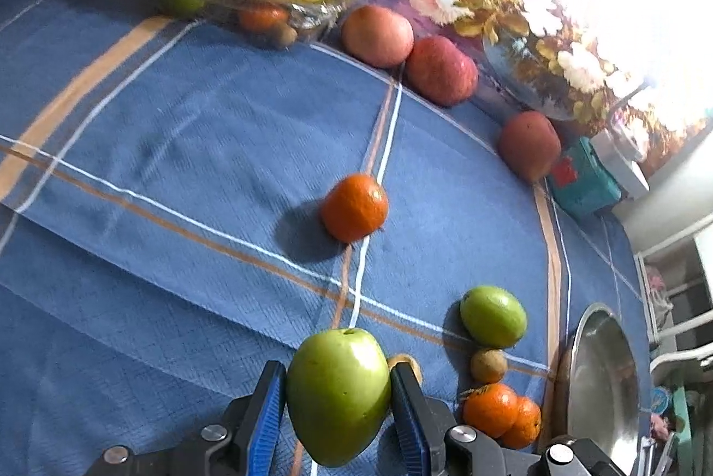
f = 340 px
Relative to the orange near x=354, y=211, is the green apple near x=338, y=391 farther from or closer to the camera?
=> closer
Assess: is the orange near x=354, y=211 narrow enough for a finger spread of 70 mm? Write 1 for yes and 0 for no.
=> 1
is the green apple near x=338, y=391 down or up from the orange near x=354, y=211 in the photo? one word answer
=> down
